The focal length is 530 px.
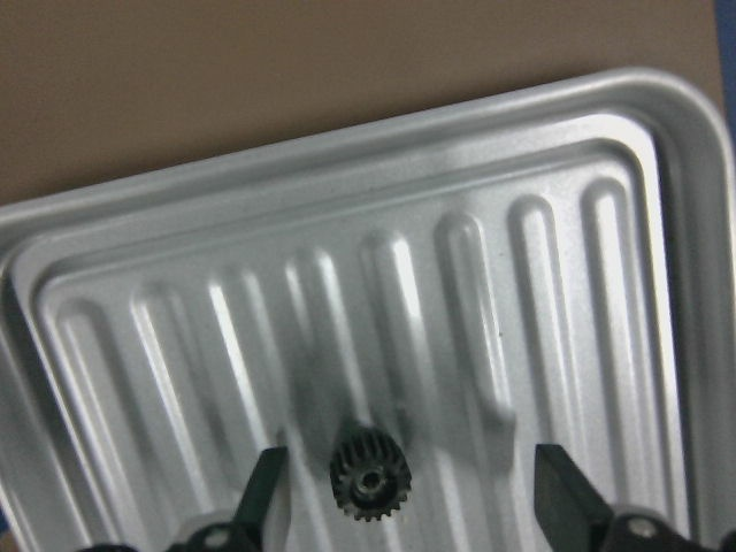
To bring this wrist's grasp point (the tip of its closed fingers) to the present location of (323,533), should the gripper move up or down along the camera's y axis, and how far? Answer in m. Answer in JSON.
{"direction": "down", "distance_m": 0.019}

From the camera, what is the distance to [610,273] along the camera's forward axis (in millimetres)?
150

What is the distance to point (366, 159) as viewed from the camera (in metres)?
0.14

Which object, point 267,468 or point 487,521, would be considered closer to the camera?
point 267,468

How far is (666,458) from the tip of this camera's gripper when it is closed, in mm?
81

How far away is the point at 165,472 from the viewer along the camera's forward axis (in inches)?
5.94

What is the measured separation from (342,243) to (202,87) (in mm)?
52

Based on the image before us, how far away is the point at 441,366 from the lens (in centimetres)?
15.1

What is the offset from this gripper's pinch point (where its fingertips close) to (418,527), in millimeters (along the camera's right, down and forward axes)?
(3, 19, 2)

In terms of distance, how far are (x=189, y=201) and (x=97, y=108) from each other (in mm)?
31

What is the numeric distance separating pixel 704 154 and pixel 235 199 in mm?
123

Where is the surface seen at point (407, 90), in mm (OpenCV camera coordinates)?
(10, -48, 137)

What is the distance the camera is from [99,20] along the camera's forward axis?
5.01 inches

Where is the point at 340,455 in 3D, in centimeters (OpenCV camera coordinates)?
(-0.8, 5.1, 15.0)

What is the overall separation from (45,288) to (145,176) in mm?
40

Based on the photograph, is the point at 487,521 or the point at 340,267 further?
the point at 487,521

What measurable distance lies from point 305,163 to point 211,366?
60 millimetres

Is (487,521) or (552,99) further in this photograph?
(487,521)

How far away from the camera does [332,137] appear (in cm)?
13.3

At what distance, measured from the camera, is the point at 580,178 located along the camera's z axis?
0.14m

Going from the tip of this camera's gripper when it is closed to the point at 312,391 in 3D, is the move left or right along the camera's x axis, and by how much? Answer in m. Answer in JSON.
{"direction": "left", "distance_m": 0.028}

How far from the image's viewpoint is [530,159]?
14.2 cm

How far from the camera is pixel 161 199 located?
134 mm

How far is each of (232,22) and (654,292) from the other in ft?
0.44

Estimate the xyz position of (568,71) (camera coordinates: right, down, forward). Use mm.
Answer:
(52, -53, 140)
